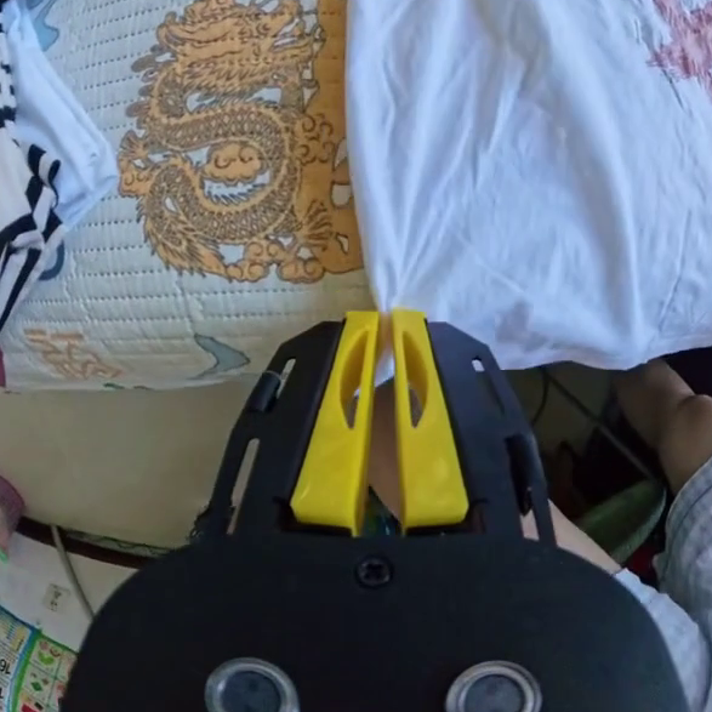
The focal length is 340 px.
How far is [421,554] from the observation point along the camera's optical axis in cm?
5.3

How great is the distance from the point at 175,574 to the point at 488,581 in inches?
2.11

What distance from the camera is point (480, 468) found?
7.0cm

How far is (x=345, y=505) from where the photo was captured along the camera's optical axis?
6.8 centimetres

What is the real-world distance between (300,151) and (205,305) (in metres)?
0.103

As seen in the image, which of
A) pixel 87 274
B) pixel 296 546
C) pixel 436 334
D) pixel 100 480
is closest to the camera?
pixel 296 546

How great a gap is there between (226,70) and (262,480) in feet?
0.664

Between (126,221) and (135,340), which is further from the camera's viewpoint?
(135,340)

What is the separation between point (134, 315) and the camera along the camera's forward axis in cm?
18.7

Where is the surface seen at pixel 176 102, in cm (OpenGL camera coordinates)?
(-10.7, 13.8, -14.4)

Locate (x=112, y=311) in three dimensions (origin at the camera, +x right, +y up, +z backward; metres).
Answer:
(-0.154, 0.023, -0.184)

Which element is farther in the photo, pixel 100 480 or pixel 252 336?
pixel 100 480

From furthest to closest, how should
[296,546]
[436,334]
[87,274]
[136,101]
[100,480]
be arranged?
[100,480]
[87,274]
[136,101]
[436,334]
[296,546]

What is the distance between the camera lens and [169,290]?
18.1 centimetres

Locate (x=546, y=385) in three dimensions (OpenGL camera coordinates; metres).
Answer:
(0.584, -0.105, -0.955)

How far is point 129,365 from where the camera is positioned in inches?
8.51

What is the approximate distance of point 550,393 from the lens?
98.1 centimetres

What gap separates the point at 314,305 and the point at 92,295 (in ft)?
0.471

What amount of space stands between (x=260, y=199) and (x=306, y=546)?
0.170 metres

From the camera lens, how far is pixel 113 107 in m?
0.139

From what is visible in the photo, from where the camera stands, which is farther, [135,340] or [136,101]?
[135,340]

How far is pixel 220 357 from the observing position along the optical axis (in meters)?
0.216

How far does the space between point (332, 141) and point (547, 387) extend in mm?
1029
